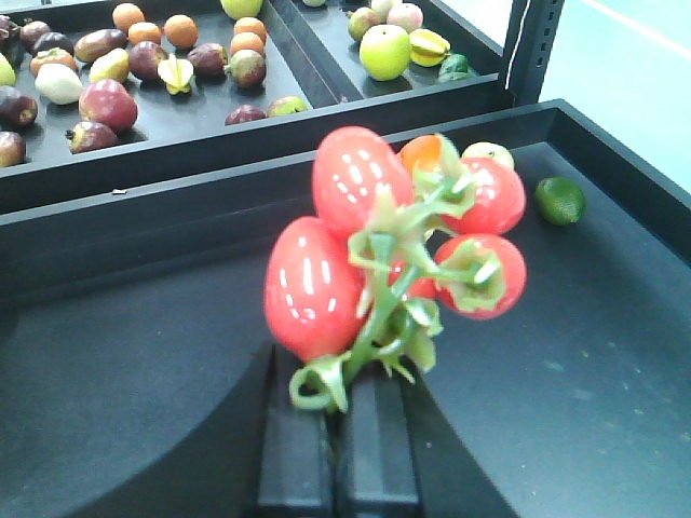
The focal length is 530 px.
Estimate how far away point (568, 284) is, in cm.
73.1
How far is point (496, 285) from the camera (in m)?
0.108
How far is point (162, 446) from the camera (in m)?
0.589
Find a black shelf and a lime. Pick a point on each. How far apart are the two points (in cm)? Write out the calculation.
Black shelf: at (605, 357), depth ~ 64.5 cm
Lime: at (560, 199), depth ~ 78.0 cm
Gap in the image plane ~ 20.0 cm
Depth gap = 78.0 - 64.5 = 13.5 cm
Distance = sqrt(gap in the image plane**2 + depth gap**2) = sqrt(20.0**2 + 13.5**2) = 24.1 cm
